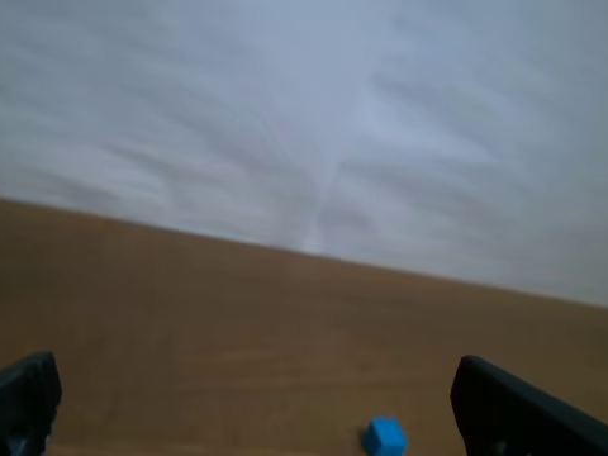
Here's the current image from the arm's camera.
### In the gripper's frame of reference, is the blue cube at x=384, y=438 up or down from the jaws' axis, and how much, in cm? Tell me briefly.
25.9 centimetres down in the tool frame.

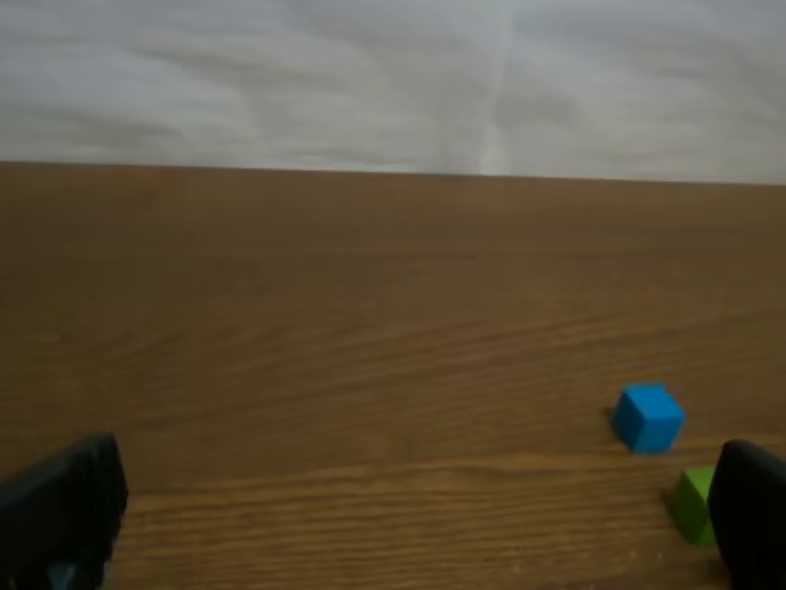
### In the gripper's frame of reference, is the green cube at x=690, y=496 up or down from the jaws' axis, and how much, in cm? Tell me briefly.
17.2 centimetres down in the tool frame.

